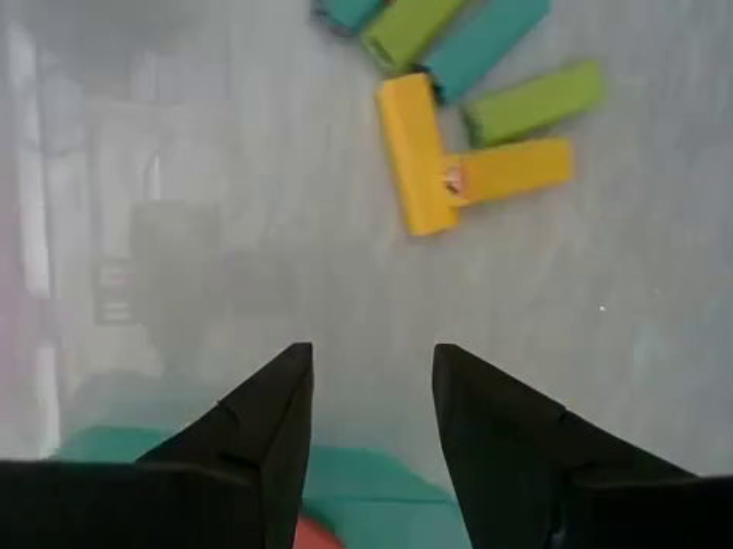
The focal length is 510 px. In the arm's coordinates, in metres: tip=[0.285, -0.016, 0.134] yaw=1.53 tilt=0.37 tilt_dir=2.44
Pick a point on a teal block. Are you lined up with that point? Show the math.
Teal block: at (470, 52)
Going straight down, the gripper lands at: (269, 309)
Offset right in the picture ≈ 0.094 m
Offset up in the picture ≈ 0.124 m
Picture right, in the arm's axes = (cos(yaw), sin(yaw)) = (cos(1.53), sin(1.53)) = (0.041, 0.999)
Picture up, in the arm's axes = (-sin(yaw), cos(yaw)) = (-0.999, 0.041)
Move = offset right × picture right + offset up × picture up = 0.094 × (0.041, 0.999) + 0.124 × (-0.999, 0.041) = (-0.120, 0.099) m
Goal = tip + move = (0.285, -0.016) + (-0.120, 0.099) = (0.165, 0.083) m
Distance to move = √((-0.120)² + 0.099²) = 0.156 m
Lined up (within 0.02 m)? 0.156 ≥ 0.02, so no
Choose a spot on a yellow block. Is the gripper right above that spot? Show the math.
Yellow block: at (405, 95)
Going straight down, the gripper lands at: (269, 309)
Offset right in the picture ≈ 0.062 m
Offset up in the picture ≈ 0.101 m
Picture right, in the arm's axes = (cos(yaw), sin(yaw)) = (cos(1.53), sin(1.53)) = (0.041, 0.999)
Picture up, in the arm's axes = (-sin(yaw), cos(yaw)) = (-0.999, 0.041)
Move = offset right × picture right + offset up × picture up = 0.062 × (0.041, 0.999) + 0.101 × (-0.999, 0.041) = (-0.098, 0.066) m
Goal = tip + move = (0.285, -0.016) + (-0.098, 0.066) = (0.187, 0.050) m
Distance to move = √((-0.098)² + 0.066²) = 0.118 m
Lined up (within 0.02 m)? 0.118 ≥ 0.02, so no
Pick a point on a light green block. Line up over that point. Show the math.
Light green block: at (525, 108)
Going straight down, the gripper lands at: (269, 309)
Offset right in the picture ≈ 0.126 m
Offset up in the picture ≈ 0.100 m
Picture right, in the arm's axes = (cos(yaw), sin(yaw)) = (cos(1.53), sin(1.53)) = (0.041, 0.999)
Picture up, in the arm's axes = (-sin(yaw), cos(yaw)) = (-0.999, 0.041)
Move = offset right × picture right + offset up × picture up = 0.126 × (0.041, 0.999) + 0.100 × (-0.999, 0.041) = (-0.095, 0.130) m
Goal = tip + move = (0.285, -0.016) + (-0.095, 0.130) = (0.190, 0.114) m
Distance to move = √((-0.095)² + 0.130²) = 0.161 m
Lined up to begin with (within 0.02 m)? 0.161 ≥ 0.02, so no
